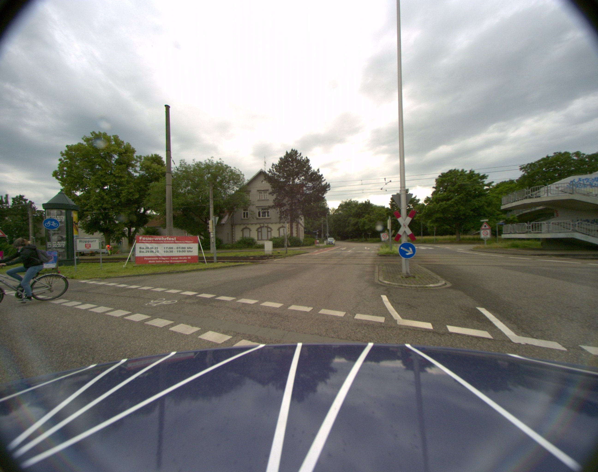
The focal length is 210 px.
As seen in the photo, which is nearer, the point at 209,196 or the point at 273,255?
the point at 273,255

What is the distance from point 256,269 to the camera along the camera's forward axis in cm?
1204

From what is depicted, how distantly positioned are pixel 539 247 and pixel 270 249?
88.0 ft

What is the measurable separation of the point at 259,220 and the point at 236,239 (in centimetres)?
592

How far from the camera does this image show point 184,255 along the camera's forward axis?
13.5 metres

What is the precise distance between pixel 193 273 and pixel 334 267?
774cm

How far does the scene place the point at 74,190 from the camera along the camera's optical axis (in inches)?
1398

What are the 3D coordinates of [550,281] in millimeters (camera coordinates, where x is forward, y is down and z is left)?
(7197, 1460, -8585)

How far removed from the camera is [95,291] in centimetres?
735

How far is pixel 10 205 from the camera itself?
131 feet

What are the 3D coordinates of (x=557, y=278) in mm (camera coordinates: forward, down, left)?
(7716, 1478, -9457)

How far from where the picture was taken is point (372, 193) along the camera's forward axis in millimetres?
16544

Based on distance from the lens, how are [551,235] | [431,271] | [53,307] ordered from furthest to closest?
[551,235] → [431,271] → [53,307]

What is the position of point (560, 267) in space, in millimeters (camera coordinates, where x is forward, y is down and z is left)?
(10672, 1469, -13227)

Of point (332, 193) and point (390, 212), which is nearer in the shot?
point (332, 193)

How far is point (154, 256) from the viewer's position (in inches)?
507

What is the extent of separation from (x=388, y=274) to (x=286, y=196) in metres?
26.3

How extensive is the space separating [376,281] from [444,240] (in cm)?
4465

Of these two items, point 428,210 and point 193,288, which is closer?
point 193,288

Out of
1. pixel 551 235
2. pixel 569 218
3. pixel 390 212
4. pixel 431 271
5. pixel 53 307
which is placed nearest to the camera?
pixel 53 307

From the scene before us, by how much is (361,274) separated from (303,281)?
10.4 feet

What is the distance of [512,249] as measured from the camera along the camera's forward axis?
20.6 meters

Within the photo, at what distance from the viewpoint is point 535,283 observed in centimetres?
691
